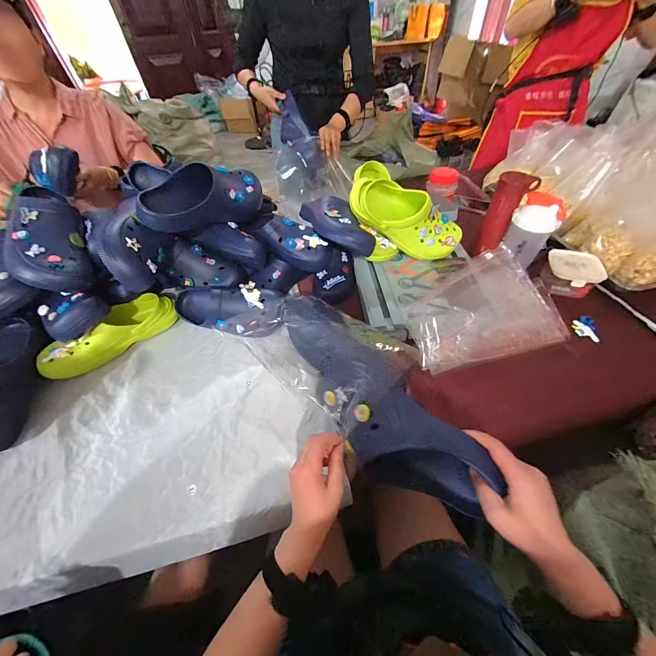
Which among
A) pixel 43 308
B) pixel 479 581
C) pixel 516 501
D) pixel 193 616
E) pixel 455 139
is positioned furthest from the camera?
pixel 455 139

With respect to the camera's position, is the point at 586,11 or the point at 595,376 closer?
the point at 595,376

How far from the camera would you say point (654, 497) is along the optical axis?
42.2 centimetres

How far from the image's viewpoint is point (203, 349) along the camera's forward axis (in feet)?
2.184

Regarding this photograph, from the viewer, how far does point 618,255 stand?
683mm

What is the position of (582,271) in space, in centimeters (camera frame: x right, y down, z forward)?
(63.1, -14.0, 69.4)

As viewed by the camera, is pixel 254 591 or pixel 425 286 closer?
pixel 254 591

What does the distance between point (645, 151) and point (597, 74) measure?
23.25 inches

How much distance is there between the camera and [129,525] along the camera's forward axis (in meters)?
0.444

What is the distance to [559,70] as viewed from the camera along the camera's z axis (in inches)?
40.88

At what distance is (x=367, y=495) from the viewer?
0.556 meters

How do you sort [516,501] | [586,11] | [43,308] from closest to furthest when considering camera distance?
[516,501]
[43,308]
[586,11]

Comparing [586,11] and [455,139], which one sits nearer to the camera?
[586,11]

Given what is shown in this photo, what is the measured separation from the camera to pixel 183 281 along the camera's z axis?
0.713m

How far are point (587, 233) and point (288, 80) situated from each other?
117.4 centimetres

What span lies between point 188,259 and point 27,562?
0.605 metres

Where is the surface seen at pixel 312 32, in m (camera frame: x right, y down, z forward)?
(-0.057, -1.058, 1.001)

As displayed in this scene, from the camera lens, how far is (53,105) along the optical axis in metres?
0.864

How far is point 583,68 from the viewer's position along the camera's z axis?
103.3cm

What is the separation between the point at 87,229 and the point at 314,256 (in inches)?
19.95

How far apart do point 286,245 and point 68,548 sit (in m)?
0.661

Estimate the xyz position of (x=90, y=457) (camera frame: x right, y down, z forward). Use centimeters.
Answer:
(-43.5, 23.8, 51.3)

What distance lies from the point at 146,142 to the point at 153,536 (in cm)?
122.1
